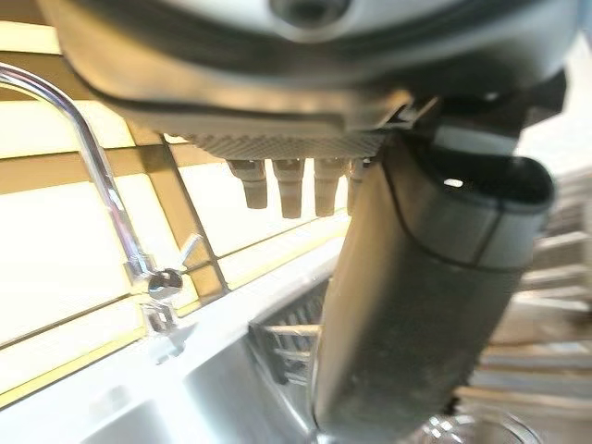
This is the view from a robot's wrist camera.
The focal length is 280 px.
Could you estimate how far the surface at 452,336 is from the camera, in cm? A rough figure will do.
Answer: 7 cm.
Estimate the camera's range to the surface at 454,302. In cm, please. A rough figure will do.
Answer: 6 cm.
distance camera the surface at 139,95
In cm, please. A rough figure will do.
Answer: 5 cm.
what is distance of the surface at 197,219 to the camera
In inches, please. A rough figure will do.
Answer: 20 in.
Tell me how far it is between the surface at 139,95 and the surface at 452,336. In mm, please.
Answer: 84 mm.
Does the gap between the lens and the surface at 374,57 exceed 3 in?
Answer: No.
